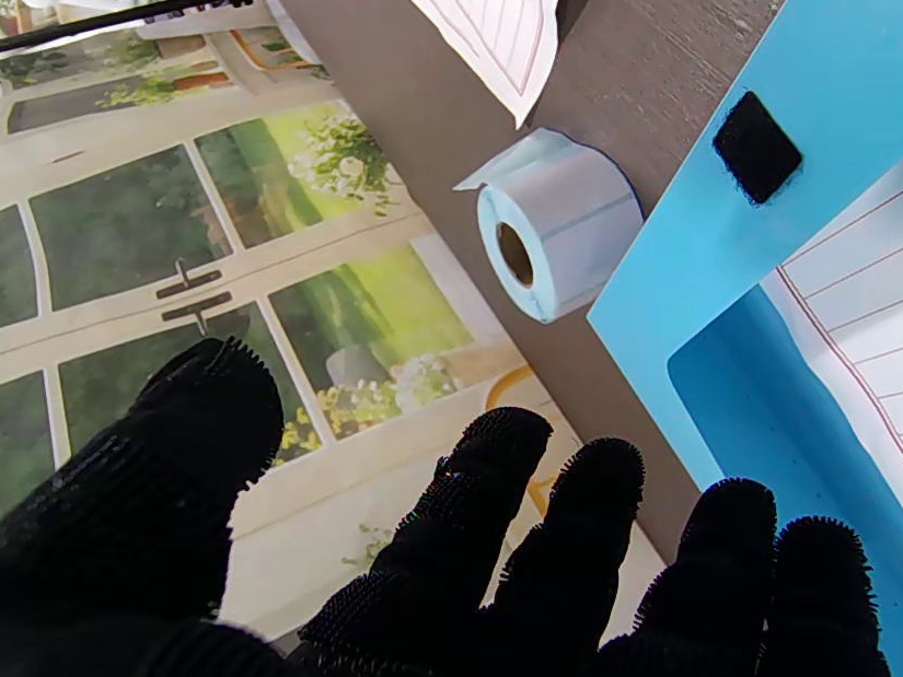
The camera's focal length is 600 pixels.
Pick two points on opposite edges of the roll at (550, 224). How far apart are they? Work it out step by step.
Physical size ~ 9.5 cm
Endpoints: (489, 261), (626, 178)
Apparent size = sqrt((626 - 489)**2 + (261 - 178)**2) = 160 px
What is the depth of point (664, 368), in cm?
25.6
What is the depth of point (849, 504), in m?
0.27
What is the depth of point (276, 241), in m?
0.68
